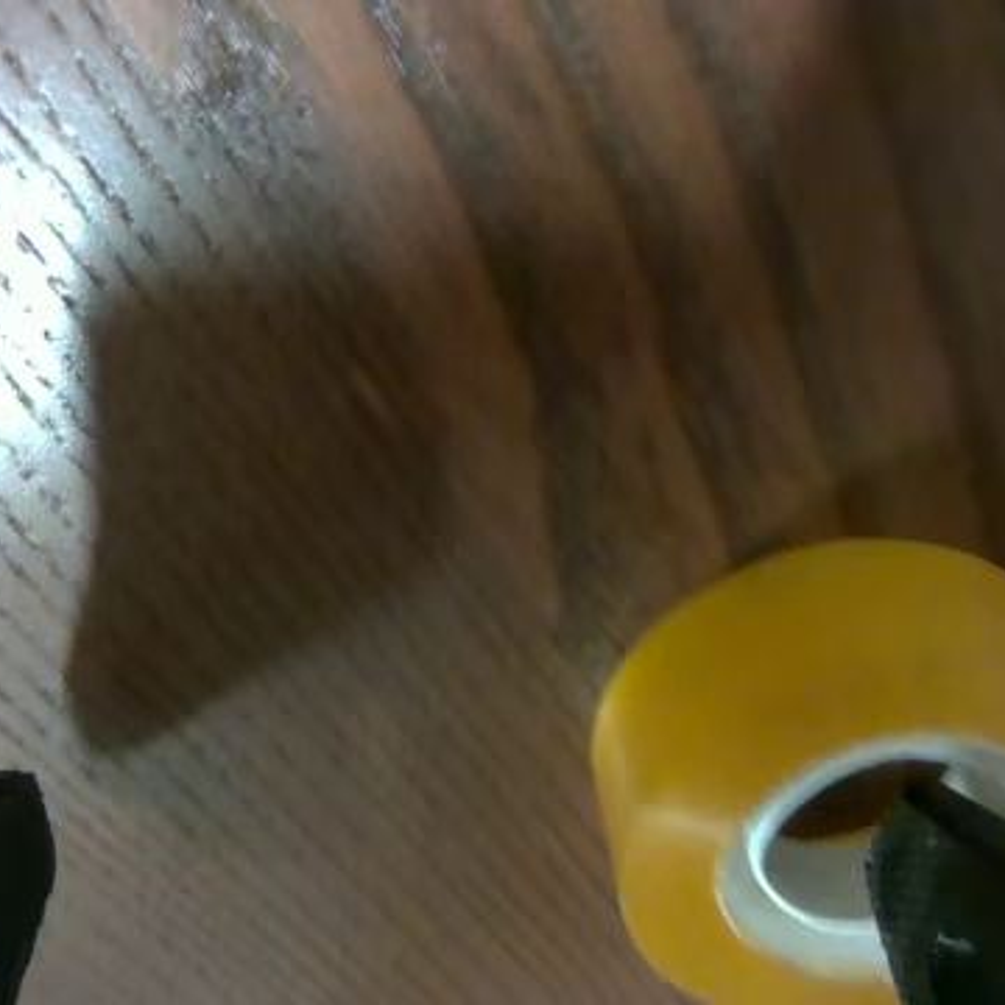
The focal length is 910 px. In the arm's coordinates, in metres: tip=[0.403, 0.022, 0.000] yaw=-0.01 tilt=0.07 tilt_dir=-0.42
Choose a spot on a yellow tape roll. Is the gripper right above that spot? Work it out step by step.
Yellow tape roll: at (872, 654)
Going straight down, the gripper lands at: (439, 754)
Error right in the picture ≈ 0.040 m
Error up in the picture ≈ 0.022 m
Picture right, in the arm's axes = (cos(yaw), sin(yaw)) = (cos(-0.01), sin(-0.01)) = (1.000, -0.010)
Picture up, in the arm's axes = (-sin(yaw), cos(yaw)) = (0.010, 1.000)
Move = error right × picture right + error up × picture up = 0.040 × (1.000, -0.010) + 0.022 × (0.010, 1.000) = (0.040, 0.022) m
Target = tip + move = (0.403, 0.022) + (0.040, 0.022) = (0.443, 0.044) m
Length of the move = √(0.040² + 0.022²) = 0.046 m
Lined up (within 0.02 m)? 0.046 ≥ 0.02, so no
